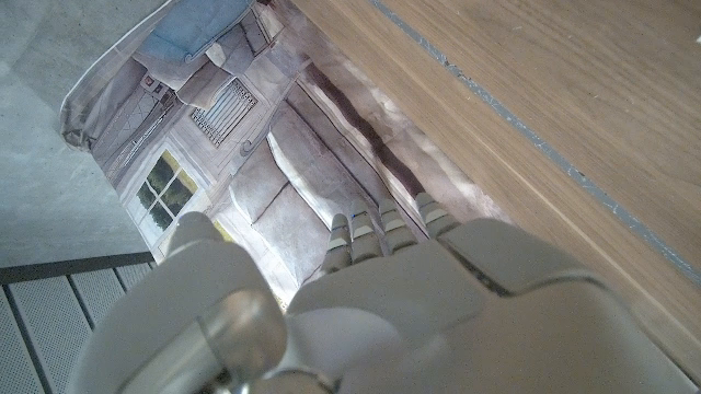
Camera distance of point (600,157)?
Roughly 23.4 cm
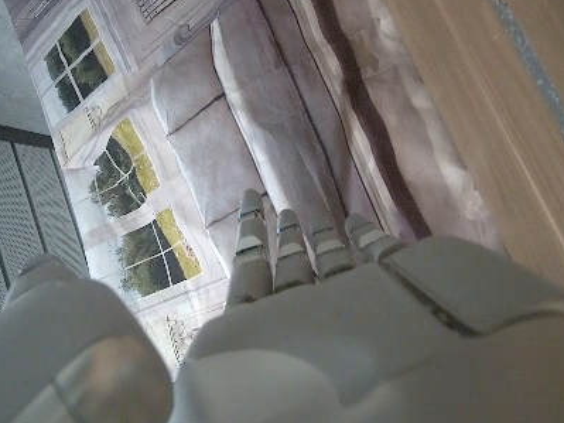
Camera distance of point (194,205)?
Roughly 61.7 cm
